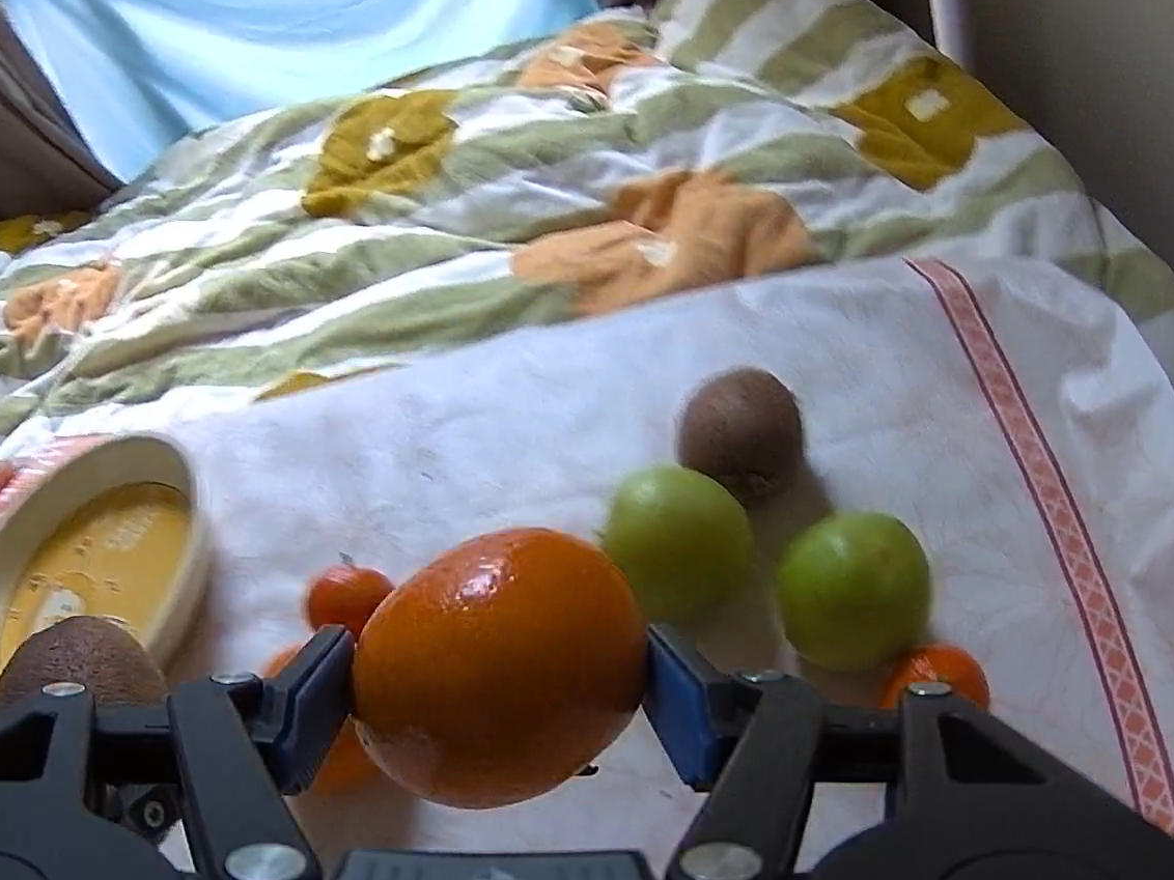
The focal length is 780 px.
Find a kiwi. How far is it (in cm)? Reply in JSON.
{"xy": [741, 425], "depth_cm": 27.6}
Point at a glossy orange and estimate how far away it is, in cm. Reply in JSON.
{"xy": [499, 669], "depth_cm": 11.2}
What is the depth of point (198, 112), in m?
1.50
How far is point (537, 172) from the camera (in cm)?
81.6
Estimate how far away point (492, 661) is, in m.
0.11
